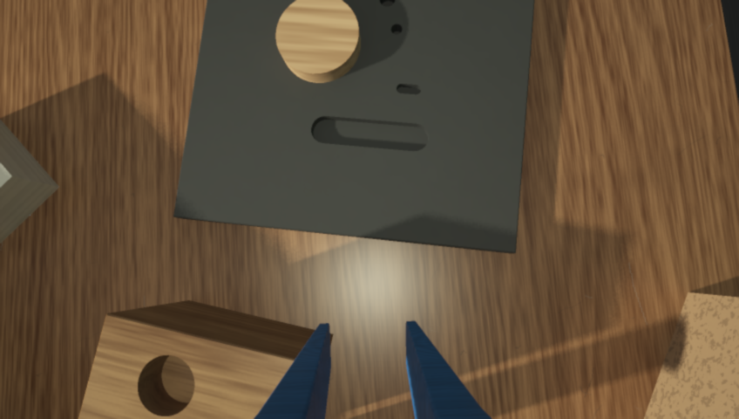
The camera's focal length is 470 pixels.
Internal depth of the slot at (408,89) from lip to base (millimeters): 4
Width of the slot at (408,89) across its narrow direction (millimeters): 5
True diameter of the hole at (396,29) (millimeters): 5
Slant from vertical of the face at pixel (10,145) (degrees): 0
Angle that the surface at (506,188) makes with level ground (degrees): 0
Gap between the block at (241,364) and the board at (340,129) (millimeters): 38
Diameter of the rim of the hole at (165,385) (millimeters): 20
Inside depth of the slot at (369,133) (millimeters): 5
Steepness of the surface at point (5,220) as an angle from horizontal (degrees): 90
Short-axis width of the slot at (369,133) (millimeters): 13
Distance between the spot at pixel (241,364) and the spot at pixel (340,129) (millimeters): 116
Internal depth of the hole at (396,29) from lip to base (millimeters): 7
